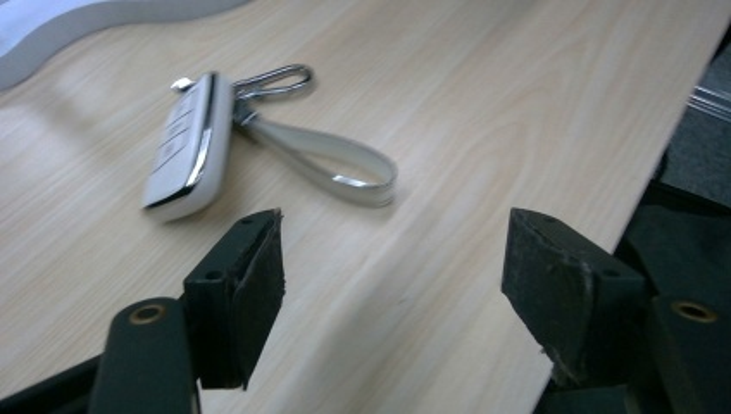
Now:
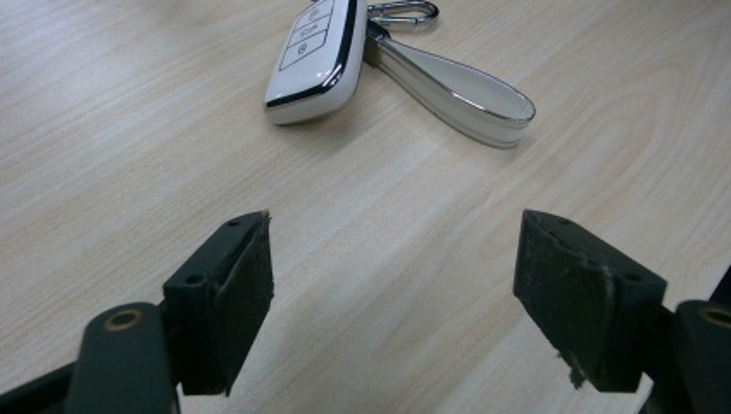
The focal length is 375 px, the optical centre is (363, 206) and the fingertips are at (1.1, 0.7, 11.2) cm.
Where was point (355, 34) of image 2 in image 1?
[214, 129]
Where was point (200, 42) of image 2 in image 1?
[88, 144]
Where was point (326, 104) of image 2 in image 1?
[196, 202]
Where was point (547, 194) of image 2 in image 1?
[422, 247]
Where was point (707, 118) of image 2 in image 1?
[572, 140]
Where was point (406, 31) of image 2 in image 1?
[284, 99]
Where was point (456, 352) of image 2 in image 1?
out of view
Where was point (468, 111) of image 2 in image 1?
[336, 181]
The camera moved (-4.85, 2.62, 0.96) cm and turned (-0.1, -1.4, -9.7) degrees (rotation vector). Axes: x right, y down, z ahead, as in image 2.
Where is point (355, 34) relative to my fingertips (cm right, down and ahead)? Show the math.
In image 1: (214, 129)
Lens distortion: small
Corrected for the turn = (214, 129) rotated by (0.1, 1.4, 9.7) degrees = (239, 106)
Disparity in x = 239 − 355 = -116 px
Pixels from centre = 239 − 363 = -124 px
Depth = (focal length × move right − pixels from centre × move ahead) ÷ disparity = (375 × (-4.85) − (-124) × 0.96) ÷ (-116) = (-1818.75 − (-119.04)) ÷ (-116) = -1699.71 ÷ (-116) = 14.7 cm
Right of the camera = (x − centre x) × depth ÷ focal length = (355 − 363) × 14.7 ÷ 375 = -0.3 cm
Down from the camera = (y − centre y) × depth ÷ focal length = (34 − 206) × 14.7 ÷ 375 = -6.7 cm
From the fingertips = (right, down, depth) − fingertips = (-0.3, -6.7, 14.7) − (1.1, 0.7, 11.2) = (-1.4, -7.4, 3.5) cm
Would the fingertips close on that exact spot? no
